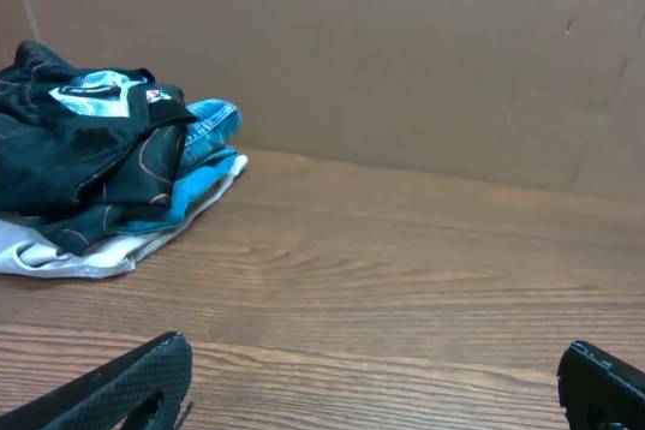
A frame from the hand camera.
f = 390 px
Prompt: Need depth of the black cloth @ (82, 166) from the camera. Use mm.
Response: 313

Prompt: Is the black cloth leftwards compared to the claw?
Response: Yes.

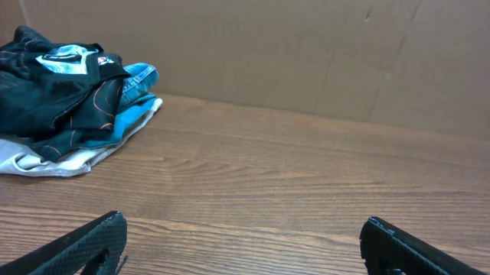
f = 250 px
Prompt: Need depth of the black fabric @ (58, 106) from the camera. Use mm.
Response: 313

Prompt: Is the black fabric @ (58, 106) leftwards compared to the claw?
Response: Yes.

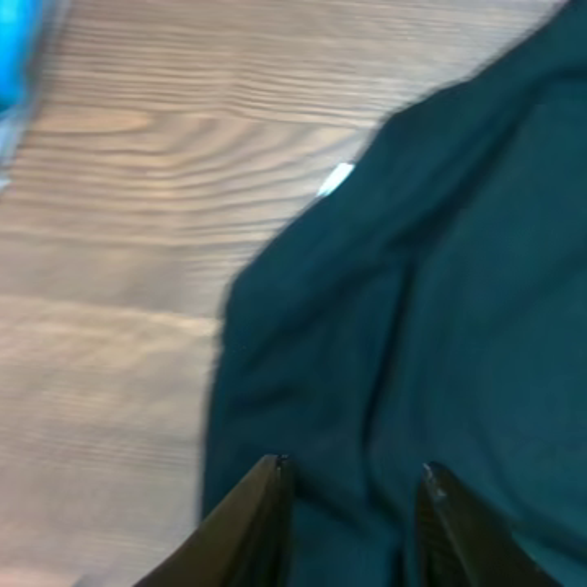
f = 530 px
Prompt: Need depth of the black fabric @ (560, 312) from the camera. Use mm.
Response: 315

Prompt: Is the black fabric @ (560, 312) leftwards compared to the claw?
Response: No.

